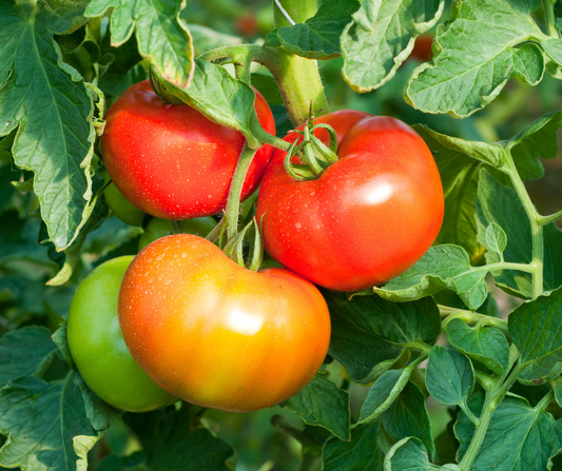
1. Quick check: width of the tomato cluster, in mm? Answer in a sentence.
My estimate is 155 millimeters.
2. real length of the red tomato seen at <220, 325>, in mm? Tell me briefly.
Probably 78 millimeters.
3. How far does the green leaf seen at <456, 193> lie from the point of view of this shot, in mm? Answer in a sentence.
The camera is 426 millimeters from the green leaf seen at <456, 193>.
